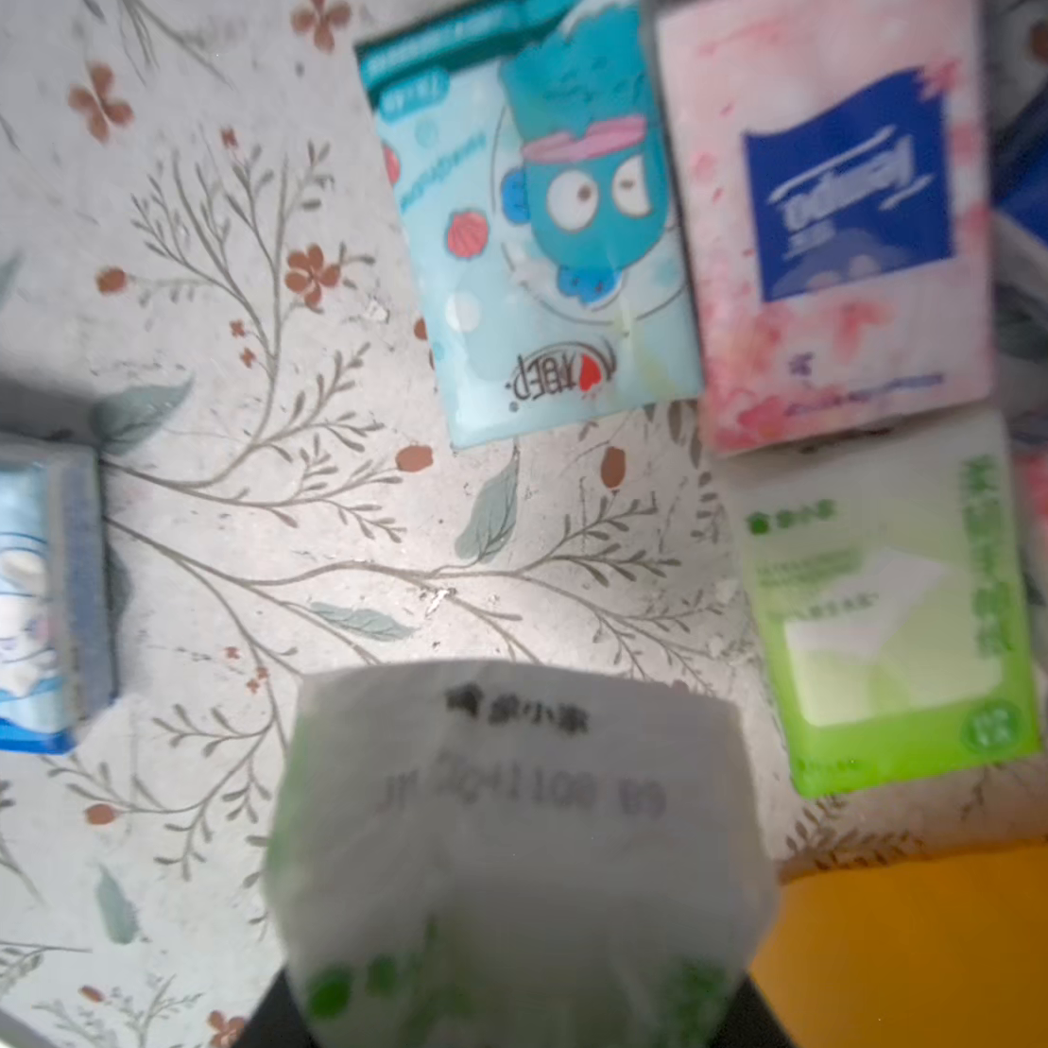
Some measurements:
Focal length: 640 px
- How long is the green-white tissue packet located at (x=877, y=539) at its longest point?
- 2.9 inches
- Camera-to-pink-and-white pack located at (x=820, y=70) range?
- 4.3 inches
